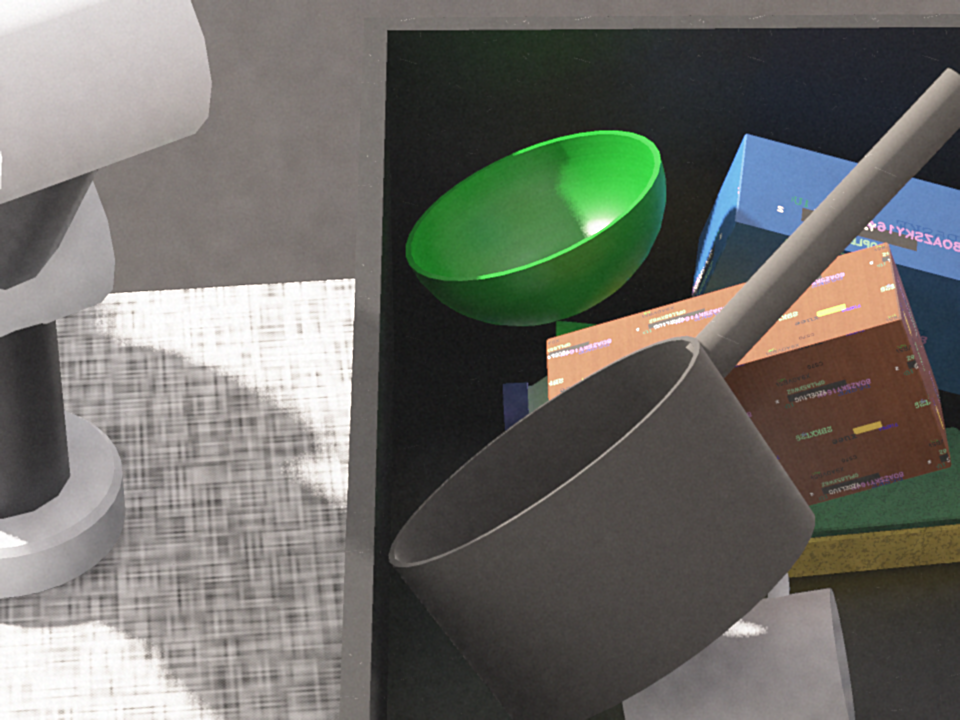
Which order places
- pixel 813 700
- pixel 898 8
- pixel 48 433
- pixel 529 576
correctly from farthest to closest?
pixel 898 8
pixel 48 433
pixel 813 700
pixel 529 576

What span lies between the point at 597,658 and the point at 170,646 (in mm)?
367

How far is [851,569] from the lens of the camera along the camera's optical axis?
1896 mm

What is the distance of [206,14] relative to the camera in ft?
7.743

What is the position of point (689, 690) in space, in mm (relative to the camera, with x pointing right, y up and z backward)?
(99, -156, -1712)

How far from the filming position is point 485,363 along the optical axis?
80.37 inches

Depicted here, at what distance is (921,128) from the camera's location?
63.60 inches

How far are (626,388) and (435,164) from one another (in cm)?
31.9

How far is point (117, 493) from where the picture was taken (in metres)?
1.908

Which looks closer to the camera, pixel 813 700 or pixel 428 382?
pixel 813 700

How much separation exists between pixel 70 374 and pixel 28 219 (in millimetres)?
338

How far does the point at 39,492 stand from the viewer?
1888 millimetres

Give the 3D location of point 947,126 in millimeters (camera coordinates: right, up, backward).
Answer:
(209, 104, -1617)

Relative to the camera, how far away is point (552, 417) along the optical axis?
5.581ft

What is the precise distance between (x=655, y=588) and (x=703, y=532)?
0.106ft

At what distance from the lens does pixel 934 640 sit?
185.7 centimetres
